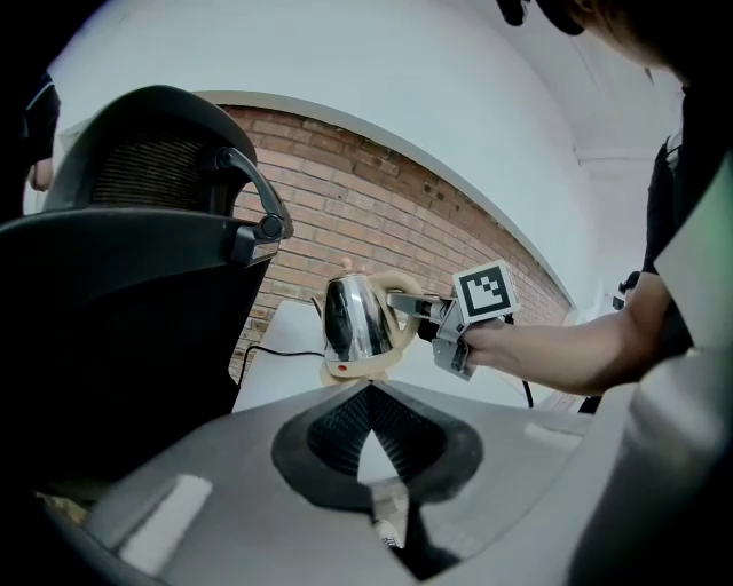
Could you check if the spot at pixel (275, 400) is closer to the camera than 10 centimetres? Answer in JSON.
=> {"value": false}
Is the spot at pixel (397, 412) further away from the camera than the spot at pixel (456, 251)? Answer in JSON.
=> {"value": false}
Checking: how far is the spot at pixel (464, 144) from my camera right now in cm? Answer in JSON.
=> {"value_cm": 53.4}
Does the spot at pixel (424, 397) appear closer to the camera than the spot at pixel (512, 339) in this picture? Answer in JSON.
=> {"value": true}
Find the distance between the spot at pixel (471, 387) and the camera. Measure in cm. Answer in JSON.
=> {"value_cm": 45.4}
